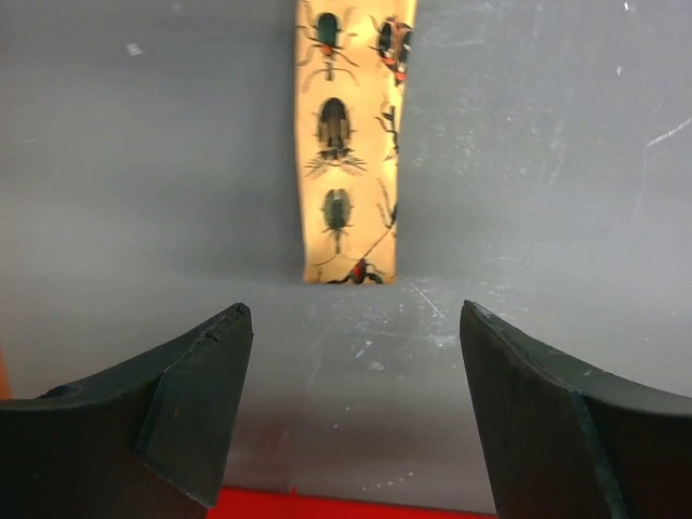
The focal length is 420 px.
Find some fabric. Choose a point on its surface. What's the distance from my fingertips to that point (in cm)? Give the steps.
Where the fingertips would meet: pixel (354, 314), depth ≈ 14.9 cm
Fabric: pixel (351, 42), depth ≈ 14.2 cm
Ahead = object depth - fingertip depth = 14.2 - 14.9 = -0.7 cm
Right of the fingertips ≈ -0.1 cm
Down from the fingertips ≈ -9.3 cm
Straight-line distance = √(ahead² + right² + down²) = √((-0.7)² + (-0.1)² + (-9.3)²) = 9.3 cm
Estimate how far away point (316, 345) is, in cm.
19.9
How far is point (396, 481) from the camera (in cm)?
22.2
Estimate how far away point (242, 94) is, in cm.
16.5
